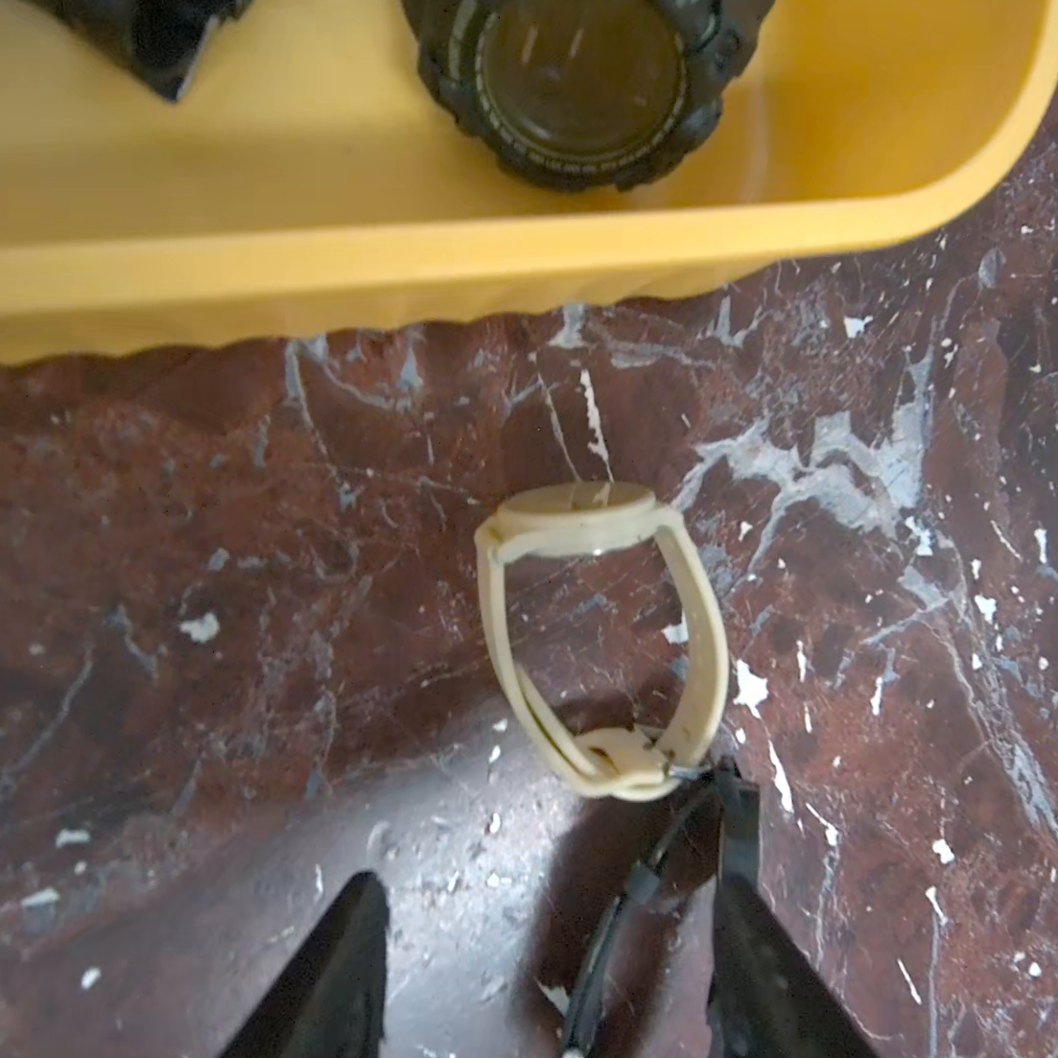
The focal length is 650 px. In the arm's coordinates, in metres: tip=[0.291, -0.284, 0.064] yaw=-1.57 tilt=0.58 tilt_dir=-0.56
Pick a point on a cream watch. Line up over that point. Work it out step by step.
Cream watch: pixel (598, 650)
Spot straight below the gripper: (480, 787)
Offset right in the picture ≈ 0.028 m
Offset up in the picture ≈ 0.028 m
Picture right, in the arm's axes = (cos(yaw), sin(yaw)) = (cos(-1.57), sin(-1.57)) = (0.001, -1.000)
Picture up, in the arm's axes = (-sin(yaw), cos(yaw)) = (1.000, 0.001)
Move = offset right × picture right + offset up × picture up = 0.028 × (0.001, -1.000) + 0.028 × (1.000, 0.001) = (0.028, -0.028) m
New position = tip + move = (0.291, -0.284) + (0.028, -0.028) = (0.319, -0.312) m
Distance to move = √(0.028² + (-0.028)²) = 0.040 m
Lined up to begin with (within 0.02 m)? 0.040 ≥ 0.02, so no
